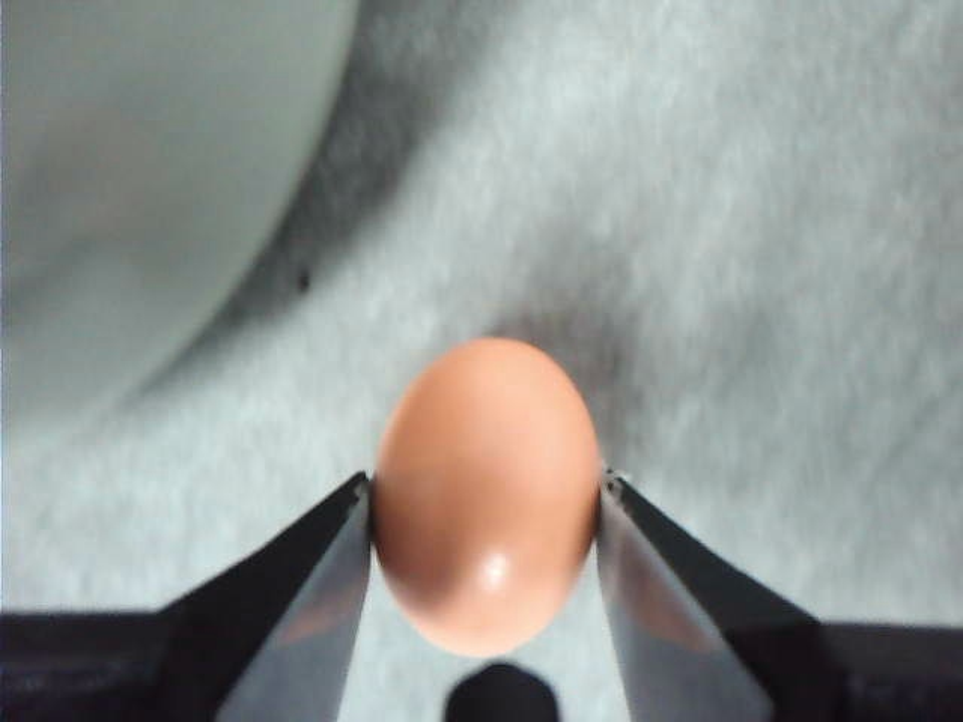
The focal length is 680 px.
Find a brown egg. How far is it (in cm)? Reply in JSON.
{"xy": [486, 477], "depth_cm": 11.0}
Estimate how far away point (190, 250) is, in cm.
12.8
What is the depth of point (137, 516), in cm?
16.6
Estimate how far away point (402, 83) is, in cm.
15.2
